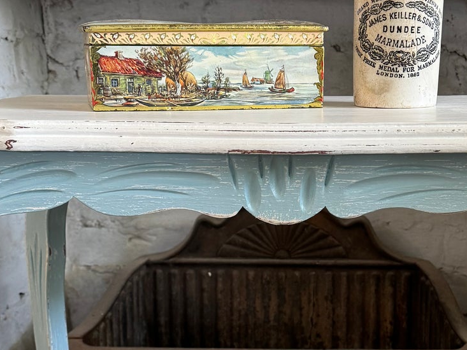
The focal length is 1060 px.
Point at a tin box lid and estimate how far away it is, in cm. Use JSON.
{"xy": [195, 26], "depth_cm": 80.5}
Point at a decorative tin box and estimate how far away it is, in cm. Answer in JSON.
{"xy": [204, 64], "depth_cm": 80.7}
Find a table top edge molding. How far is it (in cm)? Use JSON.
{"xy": [309, 126], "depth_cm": 73.5}
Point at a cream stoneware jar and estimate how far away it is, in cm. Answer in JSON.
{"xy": [397, 36], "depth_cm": 82.4}
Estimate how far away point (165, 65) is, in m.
0.803
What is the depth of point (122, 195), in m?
0.771
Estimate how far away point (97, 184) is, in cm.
77.1
